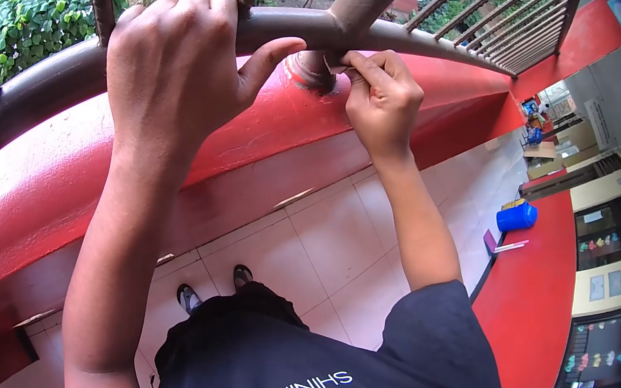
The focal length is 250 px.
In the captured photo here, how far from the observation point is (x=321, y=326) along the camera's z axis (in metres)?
1.454

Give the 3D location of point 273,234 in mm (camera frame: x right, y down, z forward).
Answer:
(-218, 238, 1475)

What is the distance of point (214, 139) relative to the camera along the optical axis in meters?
0.214

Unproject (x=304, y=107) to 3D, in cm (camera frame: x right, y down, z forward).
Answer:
(-0.6, -9.5, 26.7)

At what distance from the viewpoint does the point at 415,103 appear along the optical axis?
22.6cm

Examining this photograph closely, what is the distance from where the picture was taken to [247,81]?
0.506 feet

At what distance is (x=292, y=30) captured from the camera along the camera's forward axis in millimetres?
180

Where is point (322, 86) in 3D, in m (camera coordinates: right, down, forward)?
(0.016, -0.127, 0.279)

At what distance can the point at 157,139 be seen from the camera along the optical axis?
4.94 inches

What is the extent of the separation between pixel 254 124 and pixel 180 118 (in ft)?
0.362

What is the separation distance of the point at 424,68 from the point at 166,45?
51.4cm

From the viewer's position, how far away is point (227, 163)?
212 mm

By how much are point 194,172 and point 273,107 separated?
107 millimetres

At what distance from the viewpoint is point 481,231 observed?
8.158 ft

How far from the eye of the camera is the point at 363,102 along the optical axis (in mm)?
248
